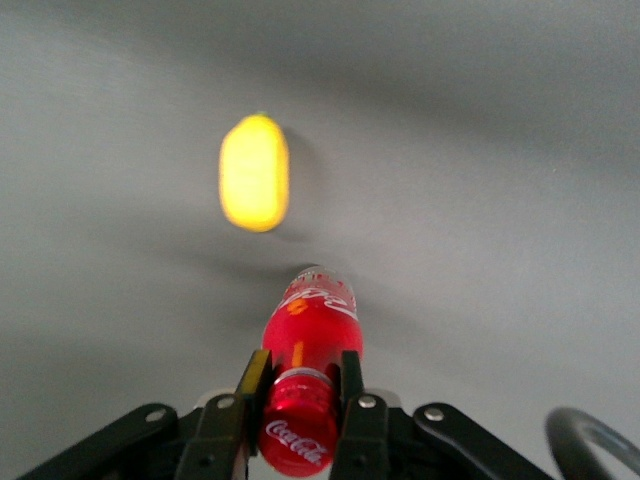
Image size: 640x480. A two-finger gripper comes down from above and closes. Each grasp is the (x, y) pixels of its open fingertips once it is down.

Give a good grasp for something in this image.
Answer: [[217, 175], [301, 175]]

